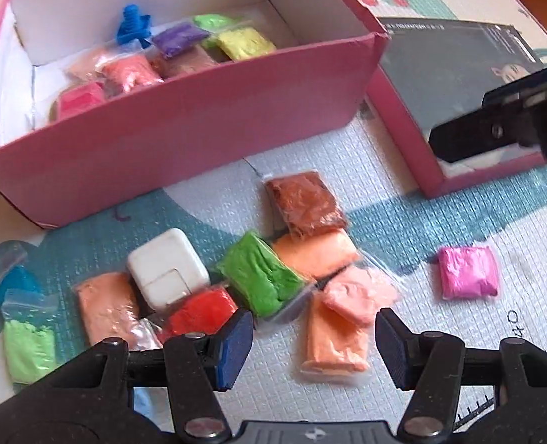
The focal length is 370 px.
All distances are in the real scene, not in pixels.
- what is distance between the spot at pixel (x=353, y=389) and the spot at pixel (x=206, y=185)
- 7.3 inches
- Give me the depth of the spot at pixel (x=456, y=78).
- 12.9 inches
- is the camera less than 5.5 inches away from the spot at pixel (x=353, y=389)
- no
- Has the spot at pixel (x=446, y=245) got more than 20 inches of space between it and the camera?
- no
- Give me the direct distance from the spot at pixel (x=446, y=245) to the spot at pixel (x=139, y=69).
- 11.8 inches
